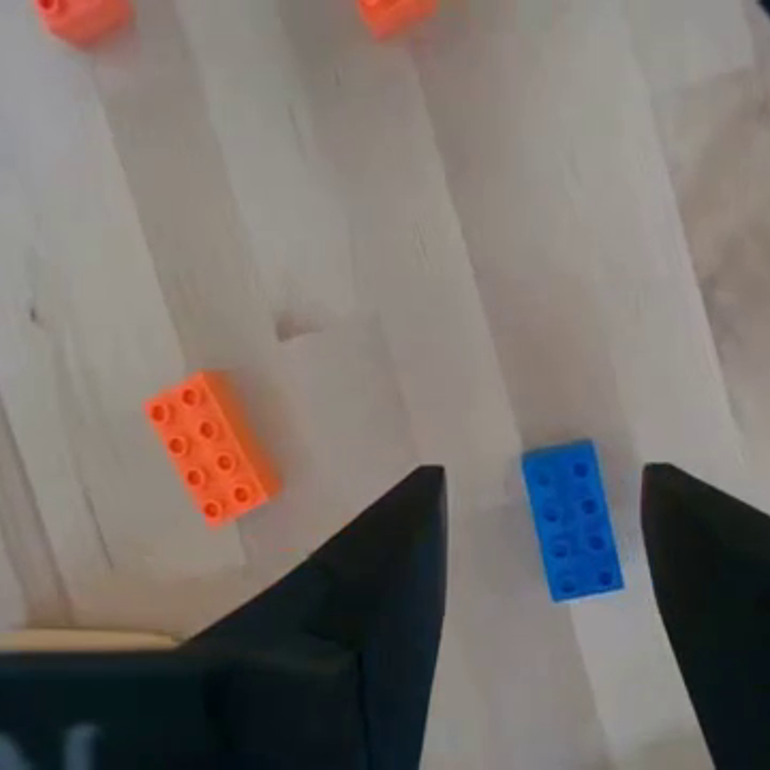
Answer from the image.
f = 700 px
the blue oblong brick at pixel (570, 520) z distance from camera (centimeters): 29.8
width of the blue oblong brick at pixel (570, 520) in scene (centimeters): 3.3
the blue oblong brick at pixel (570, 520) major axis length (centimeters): 6.7
